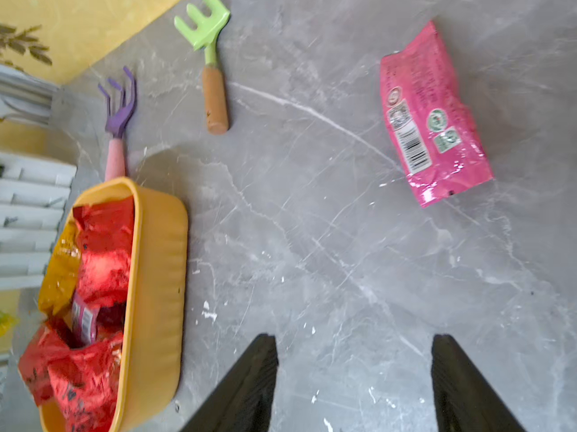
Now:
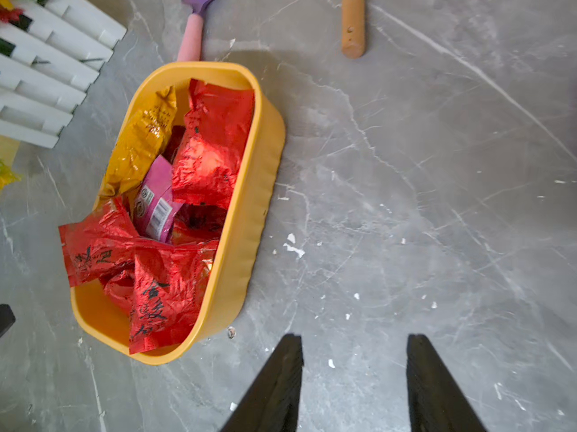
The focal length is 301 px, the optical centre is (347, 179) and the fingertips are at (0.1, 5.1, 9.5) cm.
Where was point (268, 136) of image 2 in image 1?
[161, 226]
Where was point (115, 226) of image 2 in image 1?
[49, 345]
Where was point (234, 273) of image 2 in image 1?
[154, 354]
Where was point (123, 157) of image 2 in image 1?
[50, 284]
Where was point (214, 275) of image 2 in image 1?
[124, 363]
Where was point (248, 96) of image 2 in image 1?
[129, 201]
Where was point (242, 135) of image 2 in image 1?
[127, 236]
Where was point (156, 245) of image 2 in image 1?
[68, 353]
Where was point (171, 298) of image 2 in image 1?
[90, 394]
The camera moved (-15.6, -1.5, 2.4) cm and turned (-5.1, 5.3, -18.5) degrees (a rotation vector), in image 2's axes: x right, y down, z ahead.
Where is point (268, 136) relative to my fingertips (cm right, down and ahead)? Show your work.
Match in image 1: (161, 226)
Lens distortion: small
Corrected for the turn = (161, 226) rotated by (5.1, -5.3, 18.5) degrees = (119, 132)
Shift in x = 119 - 268 = -149 px
Pixels from centre = 119 - 347 = -228 px
Depth = (focal length * move right - pixels from centre * move ahead) / shift = (301 * (-15.6) - (-228) * 2.4) / (-149) = (-4695.6 - (-547.2)) / (-149) = -4148.4 / (-149) = 27.8 cm
Right of the camera: about -7.4 cm
Down from the camera: about -3.8 cm
Offset = (right, down, depth) - fingertips = (-7.4, -3.8, 27.8) - (0.1, 5.1, 9.5) = (-7.5, -8.9, 18.3) cm
Would closing now pinch that exact spot? no
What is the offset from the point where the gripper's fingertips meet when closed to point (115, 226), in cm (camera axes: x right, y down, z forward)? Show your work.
Match in image 1: (49, 345)
Lens distortion: small
Corrected for the turn = (49, 345) rotated by (5.1, -5.3, 18.5) degrees = (-38, 215)
Shift in x = -38 - 115 = -153 px
Pixels from centre = -38 - 347 = -385 px
Depth = (focal length * move right - pixels from centre * move ahead) / shift = (301 * (-15.6) - (-385) * 2.4) / (-153) = (-4695.6 - (-924)) / (-153) = -3771.6 / (-153) = 24.7 cm
Right of the camera: about -19.3 cm
Down from the camera: about 3.6 cm
Offset = (right, down, depth) - fingertips = (-19.3, 3.6, 24.7) - (0.1, 5.1, 9.5) = (-19.4, -1.5, 15.2) cm
Would closing now pinch that exact spot? no
